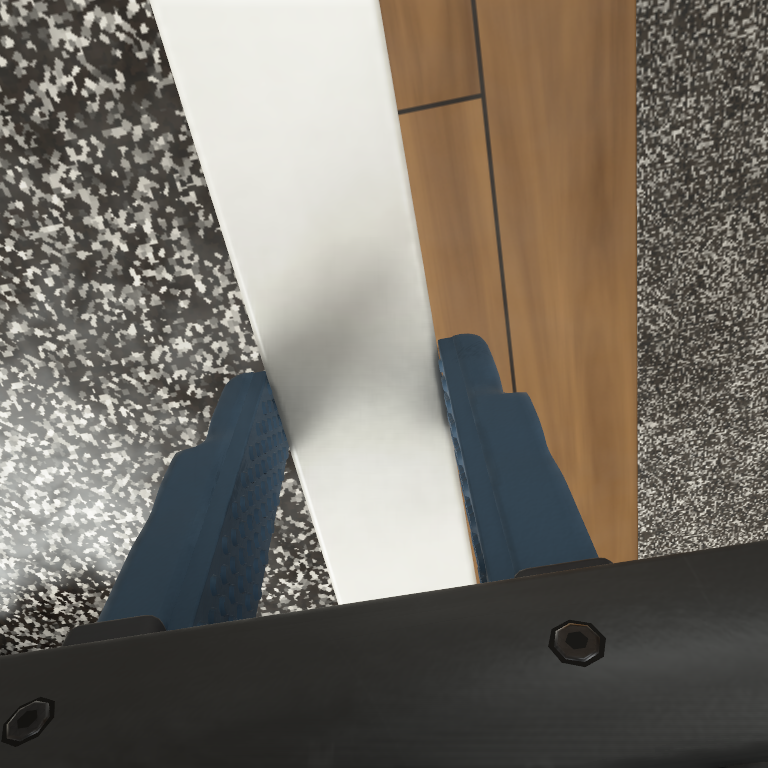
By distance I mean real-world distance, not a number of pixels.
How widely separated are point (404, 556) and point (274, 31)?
121 mm

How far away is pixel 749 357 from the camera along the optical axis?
1298mm

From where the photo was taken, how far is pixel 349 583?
17.2cm

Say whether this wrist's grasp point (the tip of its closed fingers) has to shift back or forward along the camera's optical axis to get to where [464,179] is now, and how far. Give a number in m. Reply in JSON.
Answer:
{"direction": "forward", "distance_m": 0.209}

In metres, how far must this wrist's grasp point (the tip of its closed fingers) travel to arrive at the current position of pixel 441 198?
0.242

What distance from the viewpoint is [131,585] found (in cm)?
9.3

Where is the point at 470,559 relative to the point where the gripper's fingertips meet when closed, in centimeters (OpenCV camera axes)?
(2.8, 4.4, 1.7)

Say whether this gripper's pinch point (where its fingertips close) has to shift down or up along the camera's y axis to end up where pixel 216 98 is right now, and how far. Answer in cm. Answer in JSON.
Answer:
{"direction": "up", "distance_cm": 5.2}

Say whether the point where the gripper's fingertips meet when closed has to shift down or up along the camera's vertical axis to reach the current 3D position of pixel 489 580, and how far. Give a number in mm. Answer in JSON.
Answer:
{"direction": "down", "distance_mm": 23}

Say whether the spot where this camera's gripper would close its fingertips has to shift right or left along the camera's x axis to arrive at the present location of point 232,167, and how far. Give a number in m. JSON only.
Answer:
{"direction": "left", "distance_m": 0.023}

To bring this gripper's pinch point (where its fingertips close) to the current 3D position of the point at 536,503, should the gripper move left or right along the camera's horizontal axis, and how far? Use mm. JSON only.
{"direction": "right", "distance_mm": 27}

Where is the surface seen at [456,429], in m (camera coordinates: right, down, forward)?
(0.013, 0.008, 0.114)

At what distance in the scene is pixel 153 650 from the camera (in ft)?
0.214

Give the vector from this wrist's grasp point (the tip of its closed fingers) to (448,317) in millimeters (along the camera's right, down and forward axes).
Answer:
(45, -42, 248)

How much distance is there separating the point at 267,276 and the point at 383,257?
2.4cm

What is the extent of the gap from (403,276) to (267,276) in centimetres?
2.7

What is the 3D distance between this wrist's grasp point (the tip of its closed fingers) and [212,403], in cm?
31.7

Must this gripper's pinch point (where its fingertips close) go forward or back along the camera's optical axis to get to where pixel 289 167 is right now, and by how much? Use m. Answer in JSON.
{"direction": "back", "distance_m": 0.031}

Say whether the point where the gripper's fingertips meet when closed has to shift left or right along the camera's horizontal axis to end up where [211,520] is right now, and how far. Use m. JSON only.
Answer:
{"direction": "left", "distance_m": 0.022}

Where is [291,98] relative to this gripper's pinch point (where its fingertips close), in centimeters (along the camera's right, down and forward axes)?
(-1.1, -5.2, -3.6)
